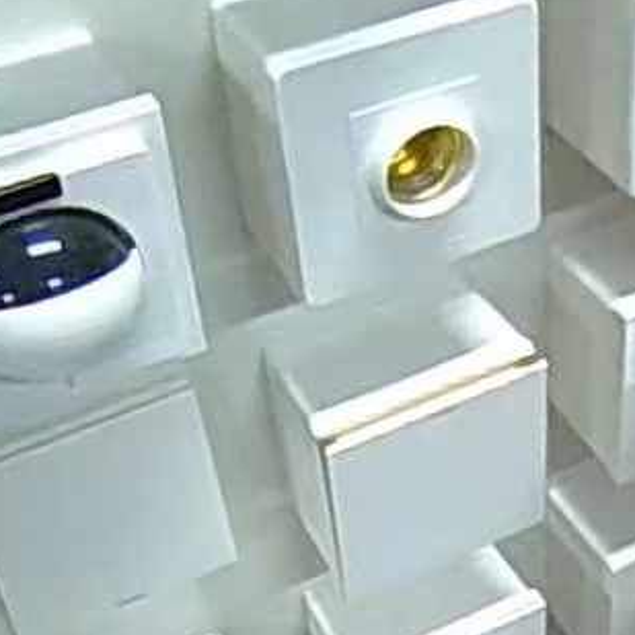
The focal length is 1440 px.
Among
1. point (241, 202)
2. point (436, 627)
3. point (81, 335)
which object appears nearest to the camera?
point (81, 335)

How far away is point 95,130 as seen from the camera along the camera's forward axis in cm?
39.2

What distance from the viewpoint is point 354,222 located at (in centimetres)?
44.5

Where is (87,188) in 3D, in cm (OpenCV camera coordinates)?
(-6.2, -3.5, 39.4)

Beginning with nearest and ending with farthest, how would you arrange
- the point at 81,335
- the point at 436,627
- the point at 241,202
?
the point at 81,335
the point at 241,202
the point at 436,627

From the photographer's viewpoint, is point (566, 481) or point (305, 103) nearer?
point (305, 103)

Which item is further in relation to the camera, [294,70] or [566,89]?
[566,89]

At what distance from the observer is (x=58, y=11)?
1.433ft

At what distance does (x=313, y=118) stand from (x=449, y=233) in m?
0.064

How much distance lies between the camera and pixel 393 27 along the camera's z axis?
0.421 metres

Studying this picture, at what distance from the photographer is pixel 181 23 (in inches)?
17.83

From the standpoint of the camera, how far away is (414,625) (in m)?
0.602

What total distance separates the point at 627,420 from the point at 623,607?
0.113 meters

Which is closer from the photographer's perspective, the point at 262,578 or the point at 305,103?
the point at 305,103

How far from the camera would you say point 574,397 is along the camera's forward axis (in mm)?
587

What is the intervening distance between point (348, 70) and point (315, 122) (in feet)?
0.058

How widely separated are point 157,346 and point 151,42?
0.097m

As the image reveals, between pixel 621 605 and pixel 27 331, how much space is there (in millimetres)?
332

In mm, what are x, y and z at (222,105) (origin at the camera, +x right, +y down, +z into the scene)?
(-31, -69, 473)

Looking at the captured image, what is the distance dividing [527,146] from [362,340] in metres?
0.108

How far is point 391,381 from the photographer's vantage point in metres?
0.525

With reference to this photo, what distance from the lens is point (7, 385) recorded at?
0.413m

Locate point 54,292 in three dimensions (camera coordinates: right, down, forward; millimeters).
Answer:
(-71, -7, 398)
